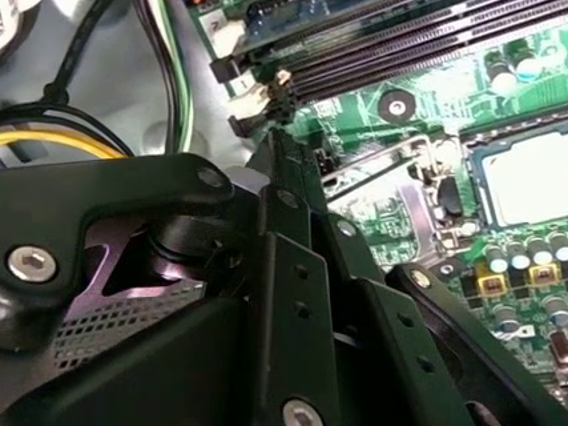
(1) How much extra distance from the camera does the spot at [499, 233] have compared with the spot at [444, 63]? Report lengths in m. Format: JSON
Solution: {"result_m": 0.040}
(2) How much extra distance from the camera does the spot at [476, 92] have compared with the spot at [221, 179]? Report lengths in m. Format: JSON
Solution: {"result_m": 0.051}
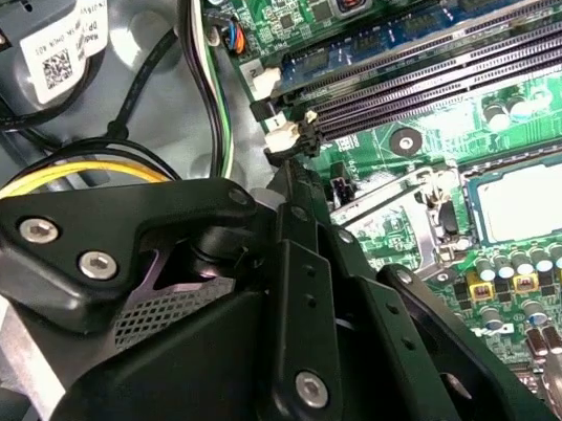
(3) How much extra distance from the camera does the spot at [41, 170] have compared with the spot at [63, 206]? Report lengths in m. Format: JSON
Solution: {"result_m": 0.036}
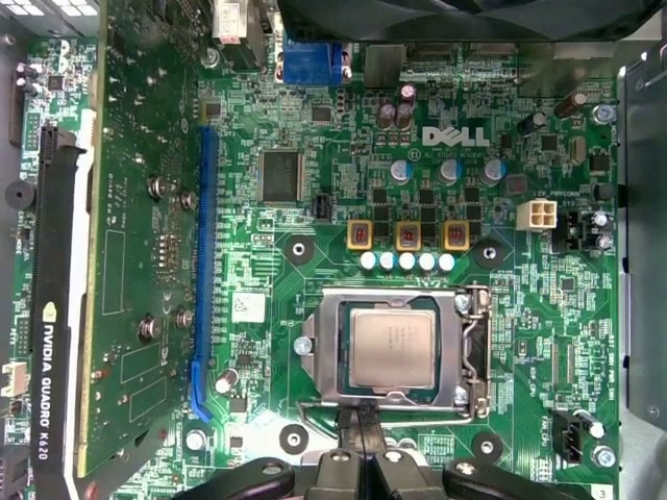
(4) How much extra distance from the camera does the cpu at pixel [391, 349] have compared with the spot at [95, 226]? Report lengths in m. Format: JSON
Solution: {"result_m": 0.061}
